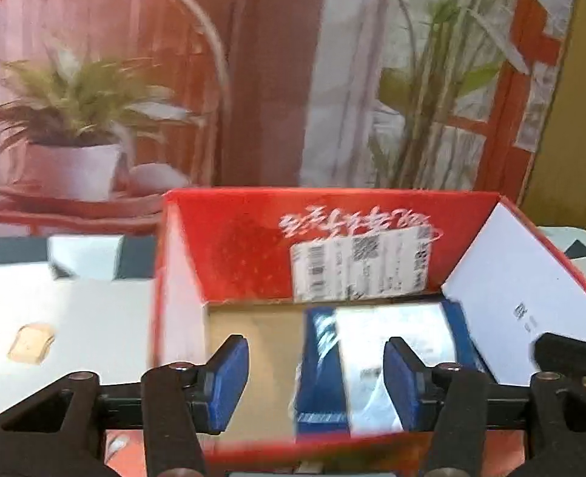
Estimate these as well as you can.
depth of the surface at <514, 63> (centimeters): 58.6
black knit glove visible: 0
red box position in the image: <255, 242>
